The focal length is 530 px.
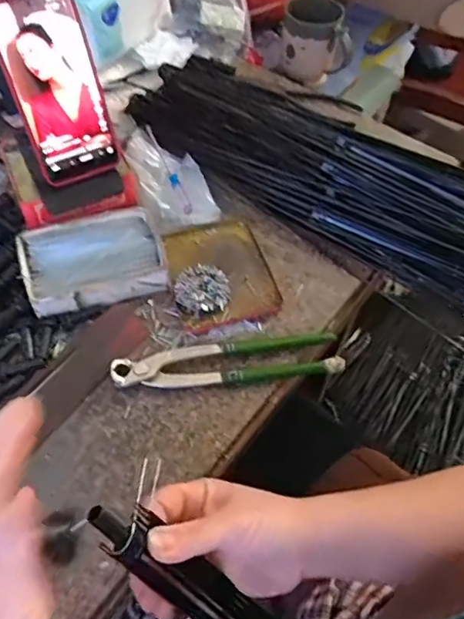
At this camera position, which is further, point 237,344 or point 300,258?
point 300,258

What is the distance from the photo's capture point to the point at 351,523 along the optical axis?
1.168ft

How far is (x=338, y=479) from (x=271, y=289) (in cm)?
24.0

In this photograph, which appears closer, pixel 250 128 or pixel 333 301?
pixel 333 301

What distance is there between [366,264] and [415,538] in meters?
0.28

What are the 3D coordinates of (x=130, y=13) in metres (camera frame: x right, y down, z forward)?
(-0.131, -0.383, 0.664)

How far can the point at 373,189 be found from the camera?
0.56m

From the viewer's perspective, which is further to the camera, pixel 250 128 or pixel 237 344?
pixel 250 128

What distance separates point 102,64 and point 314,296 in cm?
41.4

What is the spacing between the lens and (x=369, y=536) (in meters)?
0.35

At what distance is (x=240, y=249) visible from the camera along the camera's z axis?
559mm

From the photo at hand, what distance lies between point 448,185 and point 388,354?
65.4 centimetres

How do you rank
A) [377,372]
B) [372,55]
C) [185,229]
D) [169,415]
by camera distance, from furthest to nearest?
[377,372] > [372,55] > [185,229] > [169,415]

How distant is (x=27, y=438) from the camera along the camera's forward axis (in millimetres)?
269

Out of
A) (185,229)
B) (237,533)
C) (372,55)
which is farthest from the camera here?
(372,55)

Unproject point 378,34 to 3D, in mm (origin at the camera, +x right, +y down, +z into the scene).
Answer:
(288, -540, 1020)

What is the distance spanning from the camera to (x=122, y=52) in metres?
0.68

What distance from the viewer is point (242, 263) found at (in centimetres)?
54.8

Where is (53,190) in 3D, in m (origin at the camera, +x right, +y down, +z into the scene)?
(-0.177, -0.119, 0.519)

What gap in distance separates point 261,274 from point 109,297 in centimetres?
15.3

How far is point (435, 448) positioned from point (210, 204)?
813 mm

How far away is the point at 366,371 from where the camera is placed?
4.162ft

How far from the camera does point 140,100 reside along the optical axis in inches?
25.10
